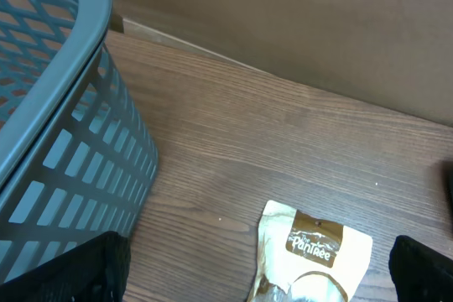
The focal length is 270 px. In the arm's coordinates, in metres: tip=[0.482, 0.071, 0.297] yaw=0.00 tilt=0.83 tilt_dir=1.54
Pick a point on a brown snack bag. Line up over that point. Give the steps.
Brown snack bag: at (315, 252)
Spot straight below the gripper: (248, 256)
Error right in the image ≈ 0.086 m
Error up in the image ≈ 0.007 m
Image right, in the arm's axes = (cos(yaw), sin(yaw)) = (cos(0.00), sin(0.00)) = (1.000, 0.000)
Image up, in the arm's axes = (-sin(yaw), cos(yaw)) = (0.000, 1.000)
Move = error right * image right + error up * image up = 0.086 * (1.000, 0.000) + 0.007 * (0.000, 1.000) = (0.086, 0.007) m
Target = tip + move = (0.482, 0.071) + (0.086, 0.007) = (0.568, 0.078) m
Length of the move = sqrt(0.086^2 + 0.007^2) = 0.086 m
Lined up already (within 0.02 m)? 0.086 >= 0.02, so no
